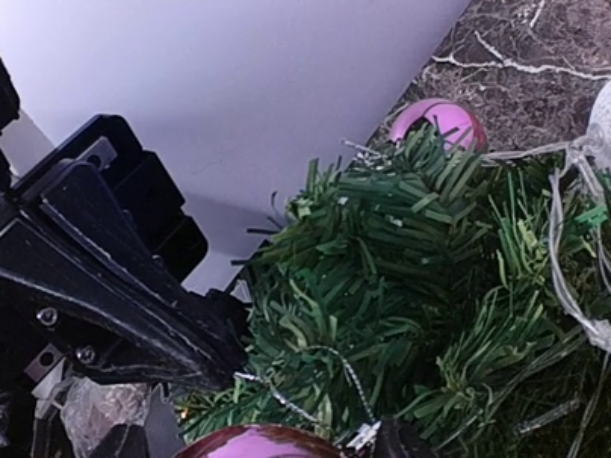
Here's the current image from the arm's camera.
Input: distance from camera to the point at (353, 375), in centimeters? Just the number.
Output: 11.6
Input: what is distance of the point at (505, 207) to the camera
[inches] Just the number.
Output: 5.3
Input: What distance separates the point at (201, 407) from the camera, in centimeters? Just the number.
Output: 16.4
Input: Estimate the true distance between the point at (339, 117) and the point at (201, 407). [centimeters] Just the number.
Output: 56.2
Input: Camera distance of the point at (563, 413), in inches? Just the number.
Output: 5.4
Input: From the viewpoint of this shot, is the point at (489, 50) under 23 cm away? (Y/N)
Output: N
